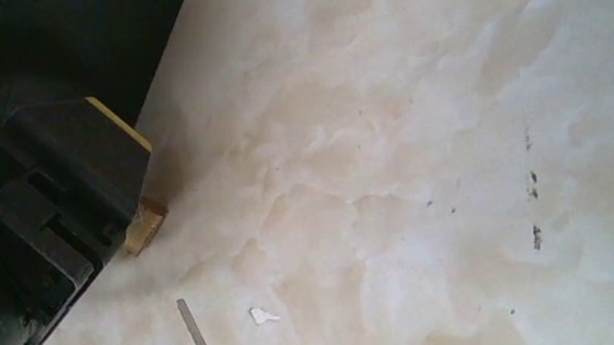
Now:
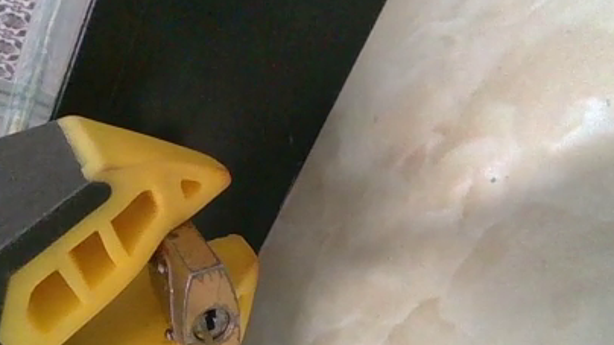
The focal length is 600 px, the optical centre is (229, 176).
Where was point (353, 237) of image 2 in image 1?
[204, 203]
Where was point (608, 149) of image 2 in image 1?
[328, 155]
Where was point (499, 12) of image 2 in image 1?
[273, 63]
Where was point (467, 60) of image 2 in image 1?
[258, 91]
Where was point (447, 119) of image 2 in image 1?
[250, 128]
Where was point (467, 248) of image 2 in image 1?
[268, 209]
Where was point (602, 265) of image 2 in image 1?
[329, 217]
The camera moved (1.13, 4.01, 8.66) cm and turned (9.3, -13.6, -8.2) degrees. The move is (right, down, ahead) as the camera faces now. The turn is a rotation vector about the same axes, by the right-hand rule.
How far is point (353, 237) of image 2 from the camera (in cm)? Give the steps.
Match in image 1: (204, 203)
Lens distortion: small
Corrected for the turn = (204, 203) rotated by (-9.3, 13.6, 8.2) degrees = (338, 310)
Shift in y = 310 − 237 = 73 px
Pixels from centre = 310 − 176 = 134 px
Depth = (focal length × move down − pixels from centre × move ahead) / shift = (600 × 4.01 − 134 × 8.66) / 73 = (2406 − 1160.44) / 73 = 1245.56 / 73 = 17.1 cm
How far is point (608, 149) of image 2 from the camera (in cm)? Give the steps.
Match in image 1: (328, 155)
Lens distortion: small
Corrected for the turn = (328, 155) rotated by (-9.3, 13.6, 8.2) degrees = (480, 281)
Shift in y = 281 − 149 = 132 px
Pixels from centre = 281 − 176 = 105 px
Depth = (focal length × move down − pixels from centre × move ahead) / shift = (600 × 4.01 − 105 × 8.66) / 132 = (2406 − 909.3) / 132 = 1496.7 / 132 = 11.3 cm
